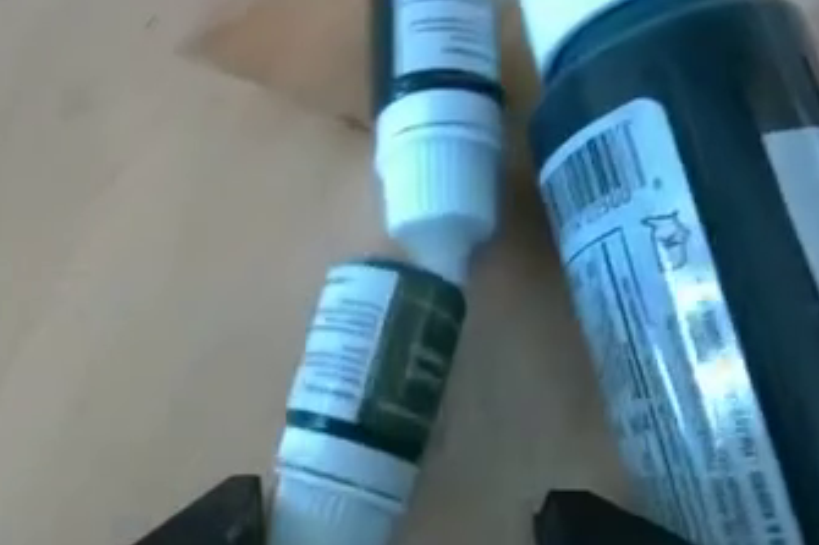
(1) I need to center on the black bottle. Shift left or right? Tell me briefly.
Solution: Going by the photo, right.
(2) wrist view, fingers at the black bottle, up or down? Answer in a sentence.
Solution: Shift up, then it points at the black bottle.
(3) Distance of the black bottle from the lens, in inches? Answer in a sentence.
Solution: The black bottle sits about 2.8 inches away.
